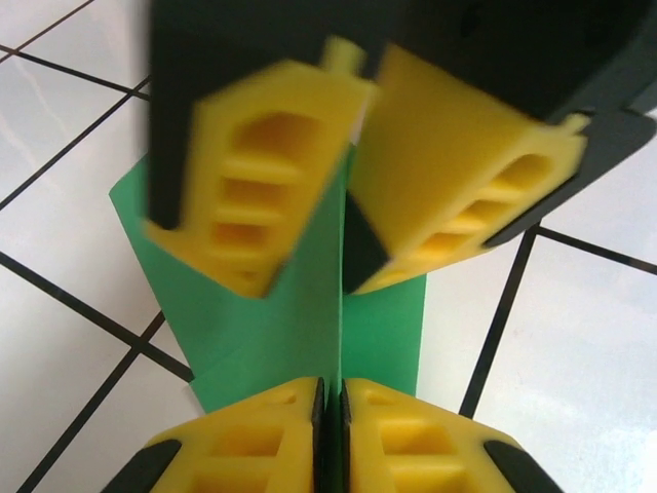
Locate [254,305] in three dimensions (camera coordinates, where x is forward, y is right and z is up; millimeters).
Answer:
(132, -24, -18)

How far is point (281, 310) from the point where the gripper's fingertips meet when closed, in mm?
41

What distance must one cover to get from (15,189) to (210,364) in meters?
0.131

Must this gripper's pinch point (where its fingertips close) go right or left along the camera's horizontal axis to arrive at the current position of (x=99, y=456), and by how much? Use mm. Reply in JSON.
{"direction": "left", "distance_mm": 67}

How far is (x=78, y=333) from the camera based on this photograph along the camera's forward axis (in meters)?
0.138

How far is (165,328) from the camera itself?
13.7 centimetres

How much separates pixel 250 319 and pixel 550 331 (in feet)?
0.307

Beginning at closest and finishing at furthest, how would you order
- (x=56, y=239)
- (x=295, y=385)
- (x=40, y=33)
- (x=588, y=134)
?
(x=588, y=134)
(x=295, y=385)
(x=56, y=239)
(x=40, y=33)

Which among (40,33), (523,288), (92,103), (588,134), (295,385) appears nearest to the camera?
(588,134)

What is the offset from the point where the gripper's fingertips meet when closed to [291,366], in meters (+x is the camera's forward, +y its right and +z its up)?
(0.026, -0.012, 0.000)

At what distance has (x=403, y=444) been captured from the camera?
73 millimetres

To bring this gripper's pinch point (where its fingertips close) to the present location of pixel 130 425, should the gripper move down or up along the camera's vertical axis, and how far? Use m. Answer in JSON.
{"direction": "down", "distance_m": 0.019}

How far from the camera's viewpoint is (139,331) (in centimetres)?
13.7

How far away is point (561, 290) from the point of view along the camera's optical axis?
13.1 centimetres

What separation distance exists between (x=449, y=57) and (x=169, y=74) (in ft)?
0.153

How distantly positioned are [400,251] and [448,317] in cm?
5.3

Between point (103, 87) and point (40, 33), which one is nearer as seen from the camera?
point (103, 87)

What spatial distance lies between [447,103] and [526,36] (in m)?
0.016

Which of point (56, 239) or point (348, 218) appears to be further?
point (56, 239)

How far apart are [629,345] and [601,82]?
4.01 inches

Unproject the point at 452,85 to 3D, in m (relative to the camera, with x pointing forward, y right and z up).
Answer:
(0.067, 0.021, 0.027)

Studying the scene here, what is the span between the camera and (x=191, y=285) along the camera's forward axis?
0.142 metres

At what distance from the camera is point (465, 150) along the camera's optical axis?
0.222 feet

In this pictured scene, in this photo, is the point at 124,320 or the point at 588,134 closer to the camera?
the point at 588,134

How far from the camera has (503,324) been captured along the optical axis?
5.00 inches

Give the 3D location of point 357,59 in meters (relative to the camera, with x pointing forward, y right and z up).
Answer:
(0.044, 0.003, 0.020)

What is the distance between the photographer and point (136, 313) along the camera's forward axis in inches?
5.53
